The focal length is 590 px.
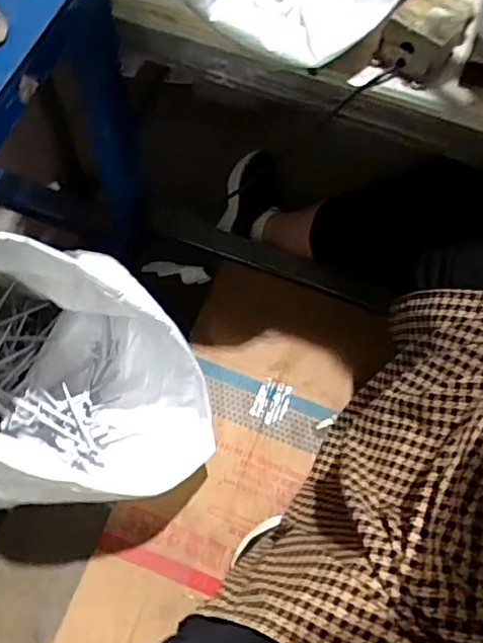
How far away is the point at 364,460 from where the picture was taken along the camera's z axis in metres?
0.657

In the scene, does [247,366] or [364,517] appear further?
[247,366]

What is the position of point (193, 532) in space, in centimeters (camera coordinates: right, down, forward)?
(-6.9, 30.4, 85.1)

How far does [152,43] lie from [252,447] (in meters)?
0.571

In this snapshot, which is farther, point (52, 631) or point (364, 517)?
point (52, 631)

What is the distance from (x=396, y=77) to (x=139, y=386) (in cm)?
53.0

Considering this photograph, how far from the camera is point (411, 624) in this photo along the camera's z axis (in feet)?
1.538

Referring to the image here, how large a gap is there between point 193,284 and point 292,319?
0.174m

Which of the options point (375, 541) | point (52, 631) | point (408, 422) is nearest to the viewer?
point (375, 541)

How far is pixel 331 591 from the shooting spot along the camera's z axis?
0.512m

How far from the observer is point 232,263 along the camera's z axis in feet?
3.333

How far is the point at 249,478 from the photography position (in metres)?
0.886

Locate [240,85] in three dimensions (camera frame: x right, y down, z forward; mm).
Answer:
(-2, -279, 703)

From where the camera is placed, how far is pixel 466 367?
60.1 cm

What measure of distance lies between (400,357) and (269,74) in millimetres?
357

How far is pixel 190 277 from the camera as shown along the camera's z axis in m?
0.997

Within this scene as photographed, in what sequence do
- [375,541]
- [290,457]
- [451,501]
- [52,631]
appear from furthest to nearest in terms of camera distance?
[290,457] > [52,631] > [375,541] > [451,501]

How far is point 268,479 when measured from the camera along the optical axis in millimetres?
886

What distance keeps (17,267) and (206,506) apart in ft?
1.424

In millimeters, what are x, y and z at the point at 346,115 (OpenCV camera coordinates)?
(116, -227, 661)

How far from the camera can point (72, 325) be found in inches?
34.80

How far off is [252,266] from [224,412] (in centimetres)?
25.8

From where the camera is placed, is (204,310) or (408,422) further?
(204,310)
